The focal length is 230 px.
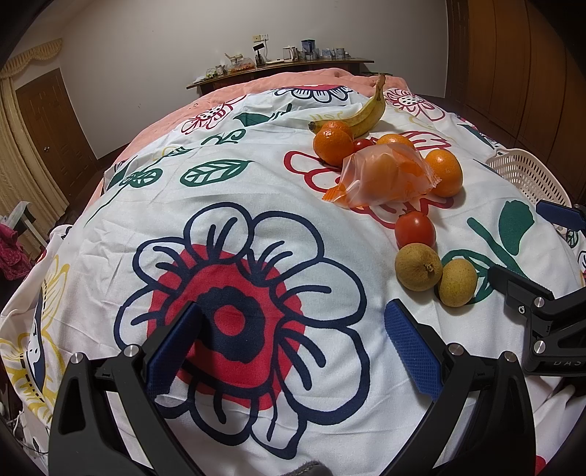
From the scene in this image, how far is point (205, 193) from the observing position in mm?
156

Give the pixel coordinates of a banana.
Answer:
(361,117)

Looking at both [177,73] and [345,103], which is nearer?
[345,103]

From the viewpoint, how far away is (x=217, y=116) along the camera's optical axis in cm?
52.1

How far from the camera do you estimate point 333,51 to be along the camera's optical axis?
1963 mm

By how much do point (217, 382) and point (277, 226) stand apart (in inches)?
3.85

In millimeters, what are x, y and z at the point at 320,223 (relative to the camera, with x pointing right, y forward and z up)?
(19, 139, 10)

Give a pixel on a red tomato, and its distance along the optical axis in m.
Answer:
(416,229), 0.128 m

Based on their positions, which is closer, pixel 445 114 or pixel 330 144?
pixel 330 144

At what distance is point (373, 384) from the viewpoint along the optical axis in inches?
3.08

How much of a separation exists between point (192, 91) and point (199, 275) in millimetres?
3094

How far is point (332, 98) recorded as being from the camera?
0.434 m

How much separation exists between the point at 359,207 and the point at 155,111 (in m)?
3.351

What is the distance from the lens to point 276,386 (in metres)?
0.094

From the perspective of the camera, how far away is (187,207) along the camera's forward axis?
0.486 ft

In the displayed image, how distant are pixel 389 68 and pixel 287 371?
336.5cm

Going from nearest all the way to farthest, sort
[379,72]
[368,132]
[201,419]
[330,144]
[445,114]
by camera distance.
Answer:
[201,419] → [330,144] → [368,132] → [445,114] → [379,72]

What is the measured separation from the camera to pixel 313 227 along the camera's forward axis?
0.138 metres

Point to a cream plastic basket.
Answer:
[527, 176]

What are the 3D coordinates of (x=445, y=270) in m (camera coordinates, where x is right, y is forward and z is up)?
(0.089, 0.106, -0.018)
